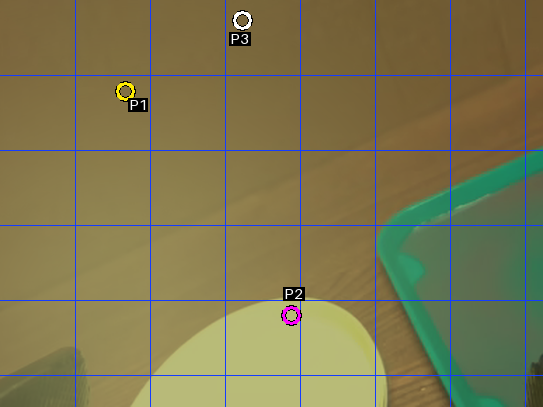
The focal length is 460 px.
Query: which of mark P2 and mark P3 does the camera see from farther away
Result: Mark P3 is the farther one.
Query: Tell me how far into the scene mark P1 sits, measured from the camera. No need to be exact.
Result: I'd estimate 23 inches.
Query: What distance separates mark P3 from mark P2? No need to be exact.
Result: The distance is about 14 inches.
